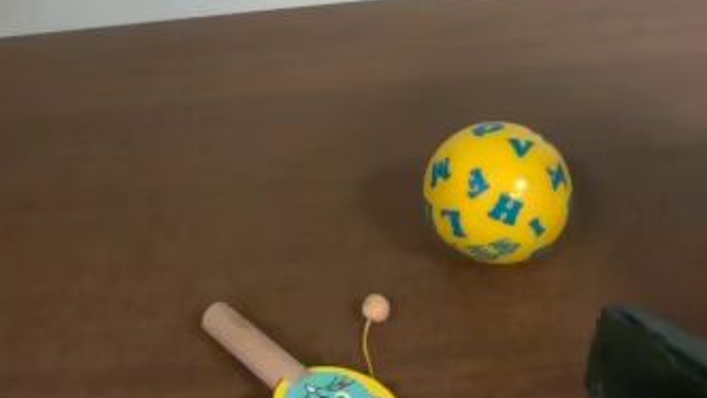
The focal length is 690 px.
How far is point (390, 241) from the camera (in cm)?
36.2
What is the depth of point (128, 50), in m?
0.608
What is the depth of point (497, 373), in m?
0.286
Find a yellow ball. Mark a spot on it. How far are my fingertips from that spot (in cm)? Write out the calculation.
Where the fingertips would meet: pixel (263, 344), depth ≈ 9.5 cm
Yellow ball: pixel (495, 186), depth ≈ 31.4 cm
Ahead = object depth − fingertip depth = 31.4 − 9.5 = 21.9 cm
Right of the fingertips ≈ 10.3 cm
Down from the fingertips ≈ 0.6 cm
Total distance = √(ahead² + right² + down²) = √(21.9² + 10.3² + 0.6²) = 24.2 cm
